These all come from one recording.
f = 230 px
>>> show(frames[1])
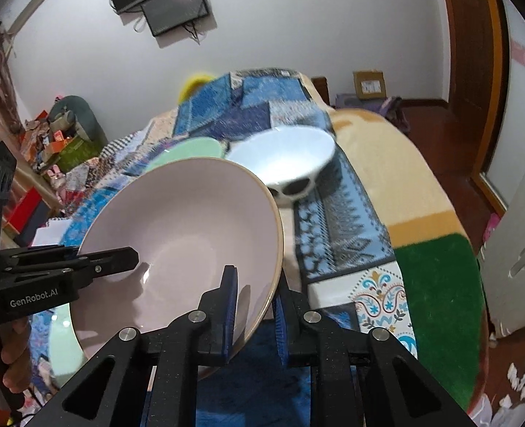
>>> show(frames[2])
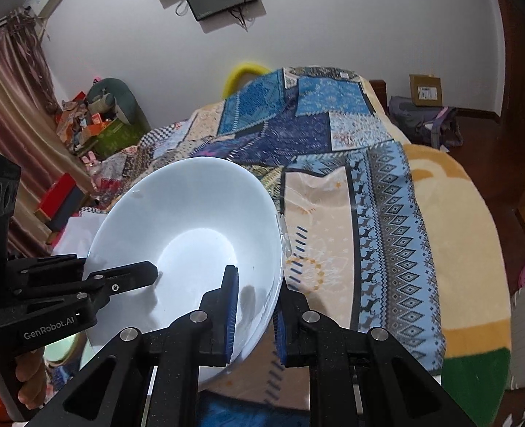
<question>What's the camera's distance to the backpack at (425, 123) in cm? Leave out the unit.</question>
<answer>98.8</answer>
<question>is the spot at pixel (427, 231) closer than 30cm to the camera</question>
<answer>yes</answer>
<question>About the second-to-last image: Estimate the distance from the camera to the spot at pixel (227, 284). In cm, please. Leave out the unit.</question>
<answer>9.9</answer>
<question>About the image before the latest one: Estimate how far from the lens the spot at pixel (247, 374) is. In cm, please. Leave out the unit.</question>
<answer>14.7</answer>
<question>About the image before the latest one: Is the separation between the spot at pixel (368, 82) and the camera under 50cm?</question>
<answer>no</answer>
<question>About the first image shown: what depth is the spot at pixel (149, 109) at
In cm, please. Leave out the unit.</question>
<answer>144.6</answer>
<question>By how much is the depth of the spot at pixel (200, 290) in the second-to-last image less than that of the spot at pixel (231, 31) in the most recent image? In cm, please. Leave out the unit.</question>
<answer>92.9</answer>
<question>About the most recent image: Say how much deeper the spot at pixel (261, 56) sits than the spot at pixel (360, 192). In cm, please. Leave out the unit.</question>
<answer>93.4</answer>
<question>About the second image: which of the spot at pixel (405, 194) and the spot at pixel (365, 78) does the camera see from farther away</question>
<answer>spot at pixel (365, 78)</answer>
